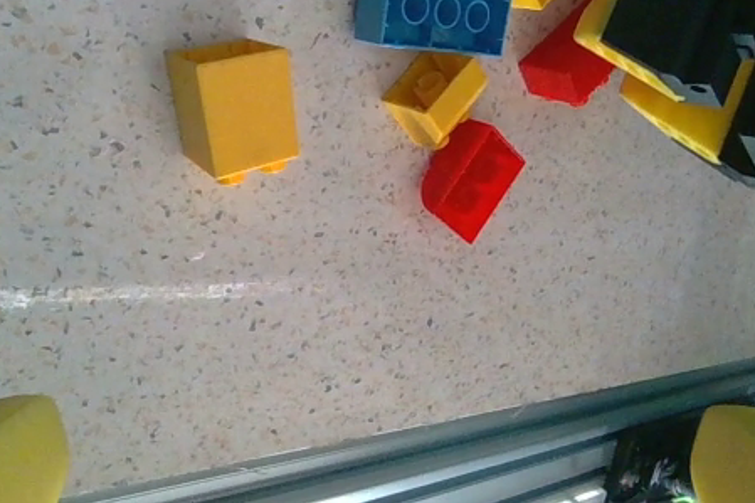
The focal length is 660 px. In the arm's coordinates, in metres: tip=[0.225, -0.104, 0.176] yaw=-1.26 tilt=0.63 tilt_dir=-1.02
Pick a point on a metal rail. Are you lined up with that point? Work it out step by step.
Metal rail: at (385, 483)
Spot straight below the gripper: (98, 165)
Gap right in the picture: about 0.123 m
Gap up in the picture: about -0.202 m
Picture right, in the arm's axes = (cos(yaw), sin(yaw)) = (cos(-1.26), sin(-1.26)) = (0.306, -0.952)
Picture up, in the arm's axes = (-sin(yaw), cos(yaw)) = (0.952, 0.306)
Move = gap right * picture right + gap up * picture up = 0.123 * (0.306, -0.952) + (-0.202) * (0.952, 0.306) = (-0.155, -0.179) m
Target = tip + move = (0.225, -0.104) + (-0.155, -0.179) = (0.070, -0.283) m
Length of the move = sqrt((-0.155)^2 + (-0.179)^2) = 0.237 m
Lined up (within 0.02 m)? 0.237 >= 0.02, so no
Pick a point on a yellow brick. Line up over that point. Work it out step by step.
Yellow brick: at (234, 110)
Spot straight below the gripper: (98, 165)
Gap right in the picture: about 0.038 m
Gap up in the picture: about 0.020 m
Picture right, in the arm's axes = (cos(yaw), sin(yaw)) = (cos(-1.26), sin(-1.26)) = (0.306, -0.952)
Picture up, in the arm's axes = (-sin(yaw), cos(yaw)) = (0.952, 0.306)
Move = gap right * picture right + gap up * picture up = 0.038 * (0.306, -0.952) + 0.020 * (0.952, 0.306) = (0.031, -0.030) m
Target = tip + move = (0.225, -0.104) + (0.031, -0.030) = (0.256, -0.134) m
Length of the move = sqrt(0.031^2 + (-0.030)^2) = 0.043 m
Lined up before moving (within 0.02 m)? 0.043 >= 0.02, so no
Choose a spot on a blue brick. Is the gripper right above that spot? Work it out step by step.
Blue brick: at (432, 5)
Spot straight below the gripper: (98, 165)
Gap right in the picture: about 0.125 m
Gap up in the picture: about 0.049 m
Picture right, in the arm's axes = (cos(yaw), sin(yaw)) = (cos(-1.26), sin(-1.26)) = (0.306, -0.952)
Picture up, in the arm's axes = (-sin(yaw), cos(yaw)) = (0.952, 0.306)
Move = gap right * picture right + gap up * picture up = 0.125 * (0.306, -0.952) + 0.049 * (0.952, 0.306) = (0.085, -0.104) m
Target = tip + move = (0.225, -0.104) + (0.085, -0.104) = (0.310, -0.208) m
Length of the move = sqrt(0.085^2 + (-0.104)^2) = 0.134 m
Lined up (within 0.02 m)? 0.134 >= 0.02, so no
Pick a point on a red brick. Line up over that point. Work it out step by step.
Red brick: at (469, 179)
Spot straight below the gripper: (98, 165)
Gap right in the picture: about 0.151 m
Gap up in the picture: about -0.026 m
Picture right, in the arm's axes = (cos(yaw), sin(yaw)) = (cos(-1.26), sin(-1.26)) = (0.306, -0.952)
Picture up, in the arm's axes = (-sin(yaw), cos(yaw)) = (0.952, 0.306)
Move = gap right * picture right + gap up * picture up = 0.151 * (0.306, -0.952) + (-0.026) * (0.952, 0.306) = (0.021, -0.152) m
Target = tip + move = (0.225, -0.104) + (0.021, -0.152) = (0.246, -0.256) m
Length of the move = sqrt(0.021^2 + (-0.152)^2) = 0.153 m
Lined up before moving (within 0.02 m)? 0.153 >= 0.02, so no
